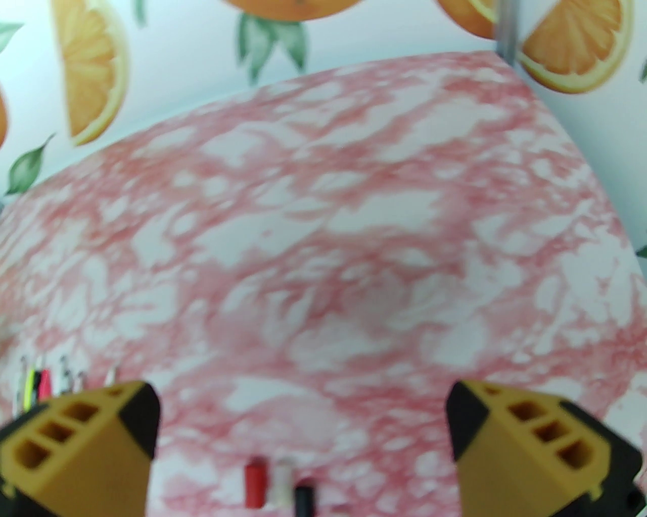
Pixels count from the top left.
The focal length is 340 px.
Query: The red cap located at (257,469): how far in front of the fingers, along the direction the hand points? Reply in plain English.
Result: Counting only the direction the gripper points, the red cap located at (257,469) is ahead of the jaw tips by 1.9 in.
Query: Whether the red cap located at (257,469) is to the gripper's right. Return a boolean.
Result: false
